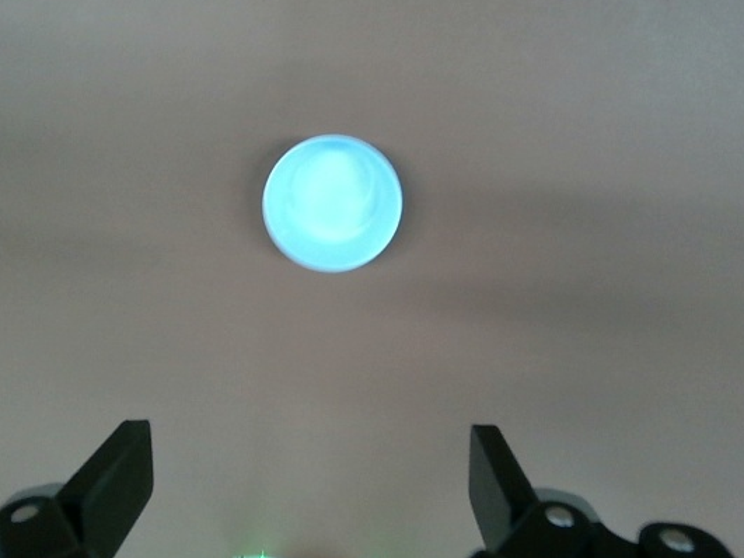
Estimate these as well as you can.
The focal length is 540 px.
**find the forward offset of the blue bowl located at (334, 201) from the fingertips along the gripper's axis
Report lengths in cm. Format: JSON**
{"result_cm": 35.8}

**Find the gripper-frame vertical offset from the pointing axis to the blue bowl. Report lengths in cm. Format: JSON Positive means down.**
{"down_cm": -5.4}

